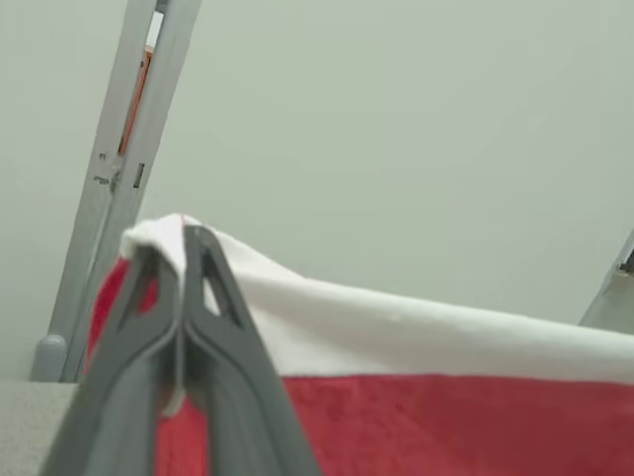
Question: Could you estimate how far pixel 29,139 is from the camera (millimetres)?
Answer: 581

Question: Tell me how far into the scene pixel 541,23 sits, measured from the camera. (Unit: millimetres)
Answer: 913

Question: From the camera, how far is pixel 469,77 (millimetres)?
Answer: 887

Question: Quick check: how far is pixel 611,216 from pixel 331,115 (millimetres)?
Answer: 677

